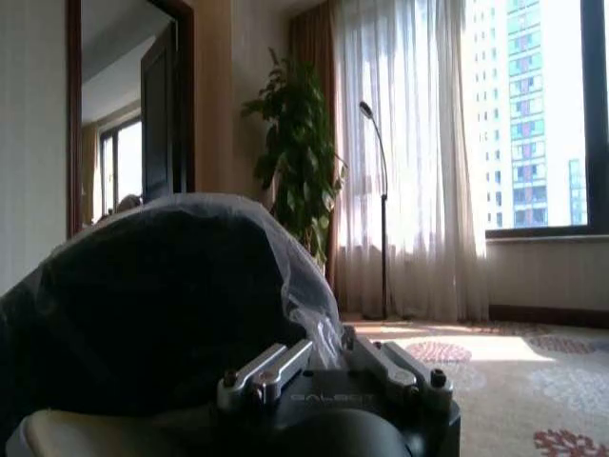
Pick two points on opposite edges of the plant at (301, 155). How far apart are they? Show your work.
Actual size ≈ 63.4 cm
Opposite edges: (255, 169), (333, 146)
Apparent size = √((333 - 255)² + (169 - 146)²) = 81 px
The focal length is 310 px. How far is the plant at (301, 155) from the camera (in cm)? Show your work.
Depth = focal length × actual size / apparent size = 310 × 63.4 / 81 = 242.6 cm
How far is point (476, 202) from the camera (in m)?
2.411
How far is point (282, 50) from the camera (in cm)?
310.9
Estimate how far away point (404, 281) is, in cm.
267.6
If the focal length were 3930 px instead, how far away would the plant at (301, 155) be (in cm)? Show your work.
Depth = focal length × actual size / apparent size = 3930 × 63.4 / 81 = 3076.1 cm
